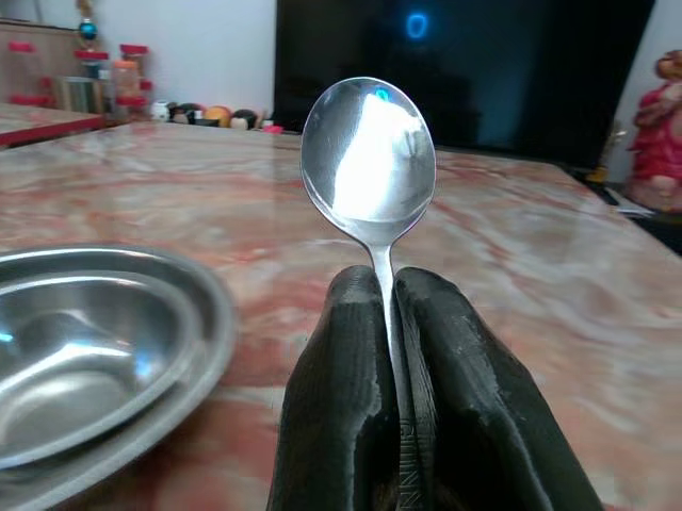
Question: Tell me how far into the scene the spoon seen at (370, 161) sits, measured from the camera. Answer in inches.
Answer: Approximately 5.0 inches.

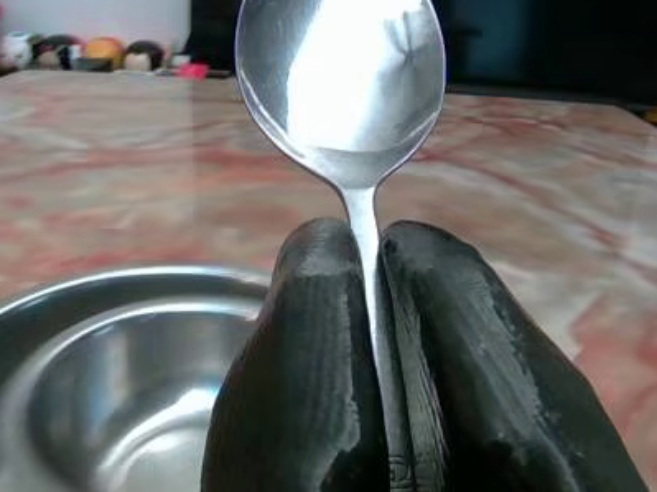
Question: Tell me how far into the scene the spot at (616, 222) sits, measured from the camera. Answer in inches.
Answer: Approximately 20.5 inches.

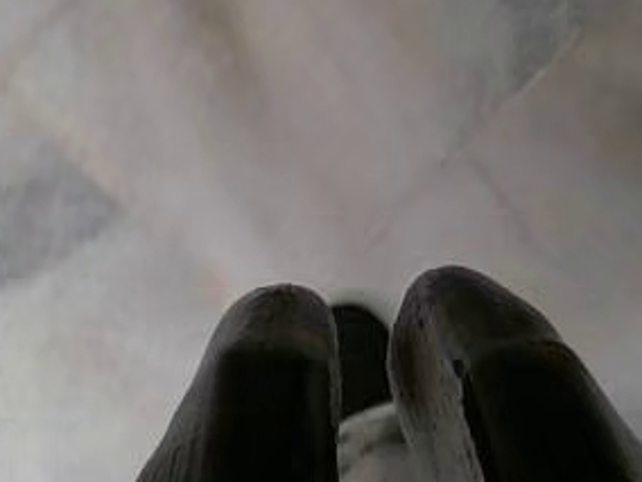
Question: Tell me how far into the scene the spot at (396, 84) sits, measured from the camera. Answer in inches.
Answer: Approximately 26.4 inches.

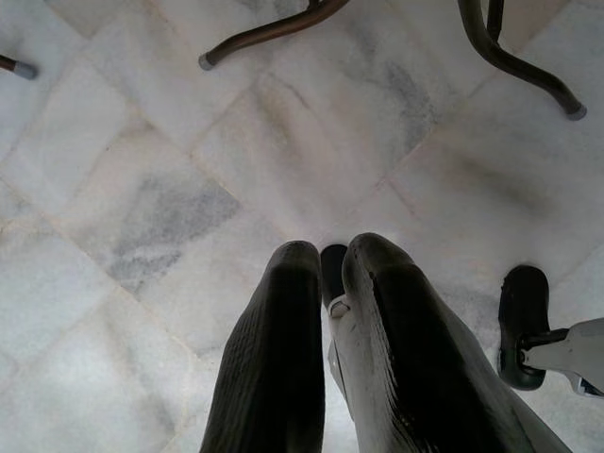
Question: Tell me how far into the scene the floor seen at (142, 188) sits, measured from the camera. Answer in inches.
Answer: Approximately 26.8 inches.

